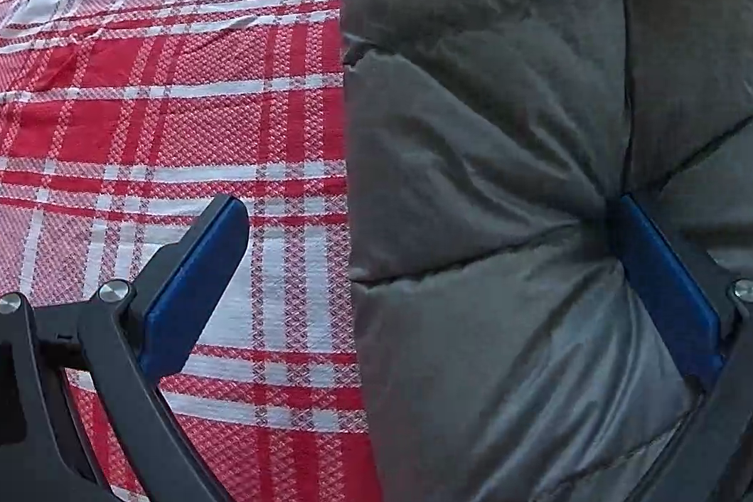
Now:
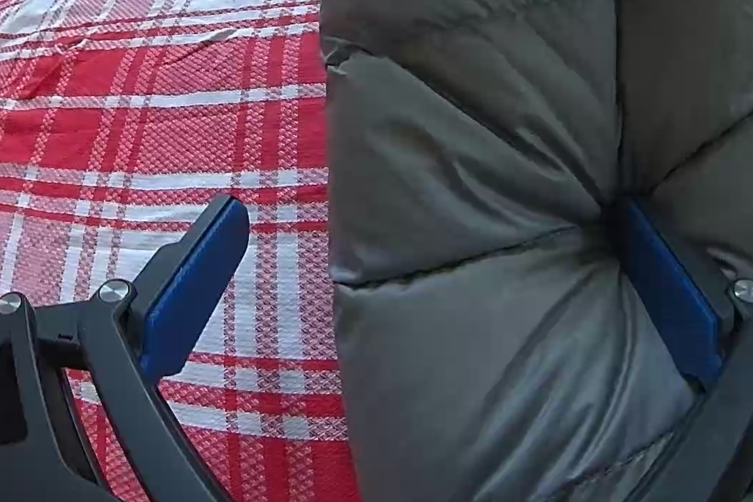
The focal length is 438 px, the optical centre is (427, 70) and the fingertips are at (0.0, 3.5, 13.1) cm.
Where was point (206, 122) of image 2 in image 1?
[229, 113]
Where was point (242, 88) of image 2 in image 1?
[265, 77]
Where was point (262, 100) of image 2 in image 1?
[286, 90]
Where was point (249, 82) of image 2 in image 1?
[272, 71]
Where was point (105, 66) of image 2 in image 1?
[122, 56]
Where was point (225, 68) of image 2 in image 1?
[246, 57]
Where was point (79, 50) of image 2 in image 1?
[95, 39]
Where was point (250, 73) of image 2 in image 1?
[273, 62]
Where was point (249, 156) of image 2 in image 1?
[275, 148]
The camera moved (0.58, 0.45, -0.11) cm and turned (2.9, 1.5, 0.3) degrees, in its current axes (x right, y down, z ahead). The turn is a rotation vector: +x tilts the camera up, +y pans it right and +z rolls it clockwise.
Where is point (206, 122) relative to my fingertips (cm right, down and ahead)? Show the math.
Same point in image 1: (229, 113)
Lens distortion: too large to triangulate
Depth by eye: about 15.8 cm
Right of the camera: about -8.8 cm
Down from the camera: about 2.1 cm
From the fingertips = (right, down, depth) - fingertips = (-8.8, 2.1, 15.8) - (0.0, 3.5, 13.1) = (-8.8, -1.4, 2.7) cm
Is that point where the fingertips would close? no
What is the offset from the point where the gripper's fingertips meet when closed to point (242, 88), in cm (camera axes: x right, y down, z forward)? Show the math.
Same point in image 1: (265, 77)
Lens distortion: small
Without the rotation = (265, 77) rotated by (-2.9, -1.5, -0.3) degrees = (252, 100)
Disparity in y = 100 - 88 = 12 px
Pixels from centre = 100 - 70 = 30 px
Depth = (focal length * move down - pixels from centre * move ahead) / disparity = (438 * 0.45 - 30 * (-0.11)) / 12 = (197.1 - (-3.3)) / 12 = 200.4 / 12 = 16.7 cm
Right of the camera: about -7.5 cm
Down from the camera: about 0.7 cm
From the fingertips = (right, down, depth) - fingertips = (-7.5, 0.7, 16.7) - (0.0, 3.5, 13.1) = (-7.5, -2.8, 3.6) cm
Is that point where the fingertips would close? no
